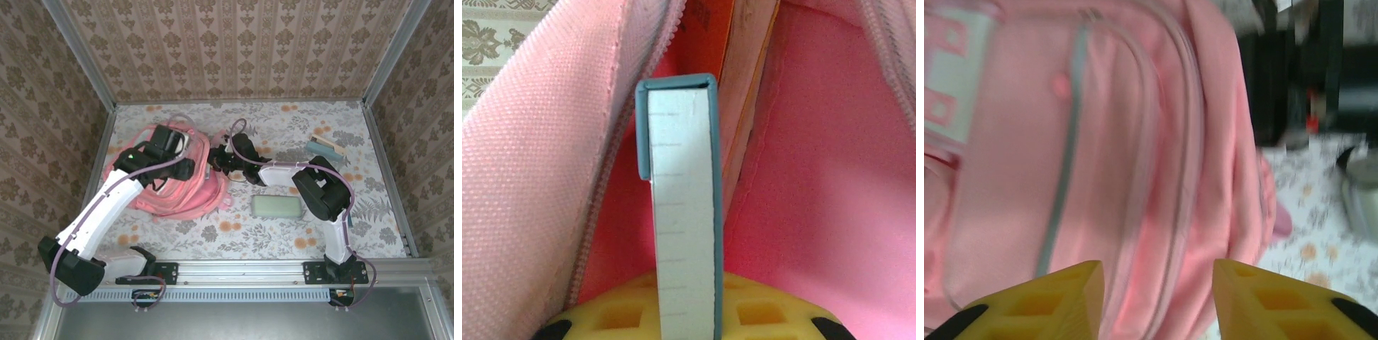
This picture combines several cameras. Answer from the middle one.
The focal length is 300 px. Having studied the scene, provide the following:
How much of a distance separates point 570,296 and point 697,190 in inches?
1.59

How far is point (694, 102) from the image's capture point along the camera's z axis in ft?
0.182

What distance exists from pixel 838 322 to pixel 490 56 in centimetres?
58.6

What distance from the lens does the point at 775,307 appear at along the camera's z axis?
2.77 inches

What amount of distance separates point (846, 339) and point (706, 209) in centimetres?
3.5

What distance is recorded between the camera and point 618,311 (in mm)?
70

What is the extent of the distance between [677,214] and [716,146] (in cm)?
1.5

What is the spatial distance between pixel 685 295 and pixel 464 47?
0.582m

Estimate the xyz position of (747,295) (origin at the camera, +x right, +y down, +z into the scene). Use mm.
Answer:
(14, 30, 73)

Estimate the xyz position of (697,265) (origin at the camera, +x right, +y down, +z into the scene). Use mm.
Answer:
(2, 18, 58)

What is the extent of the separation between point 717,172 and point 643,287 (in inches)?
1.58

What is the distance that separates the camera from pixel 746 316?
0.208 ft

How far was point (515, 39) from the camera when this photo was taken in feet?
1.604

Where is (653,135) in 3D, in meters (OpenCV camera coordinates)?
(-0.006, -0.006, 0.055)

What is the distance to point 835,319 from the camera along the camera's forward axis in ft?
0.207

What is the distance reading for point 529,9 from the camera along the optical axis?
0.492m

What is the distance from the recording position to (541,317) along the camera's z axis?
0.203 feet

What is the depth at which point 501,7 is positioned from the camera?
479mm
